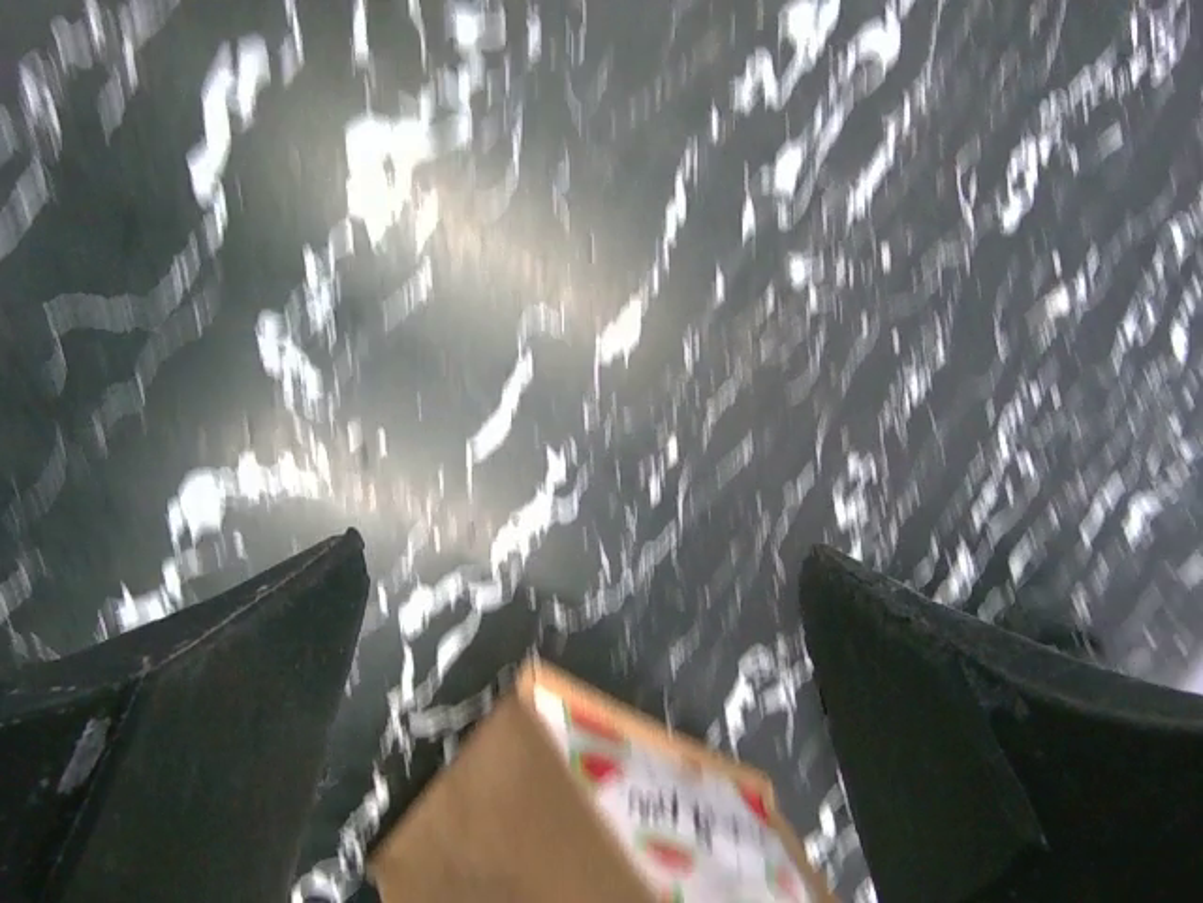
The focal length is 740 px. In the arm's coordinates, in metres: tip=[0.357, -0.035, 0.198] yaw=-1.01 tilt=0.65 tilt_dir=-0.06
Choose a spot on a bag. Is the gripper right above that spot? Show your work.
Bag: pixel (487, 830)
Going straight down, the gripper lands at: (408, 362)
Offset right in the picture ≈ 0.010 m
Offset up in the picture ≈ -0.214 m
Picture right, in the arm's axes = (cos(yaw), sin(yaw)) = (cos(-1.01), sin(-1.01)) = (0.532, -0.847)
Picture up, in the arm's axes = (-sin(yaw), cos(yaw)) = (0.847, 0.532)
Move = offset right × picture right + offset up × picture up = 0.010 × (0.532, -0.847) + (-0.214) × (0.847, 0.532) = (-0.176, -0.122) m
Goal = tip + move = (0.357, -0.035) + (-0.176, -0.122) = (0.181, -0.157) m
Length of the move = √((-0.176)² + (-0.122)²) = 0.214 m
Lined up (within 0.02 m)? 0.214 ≥ 0.02, so no
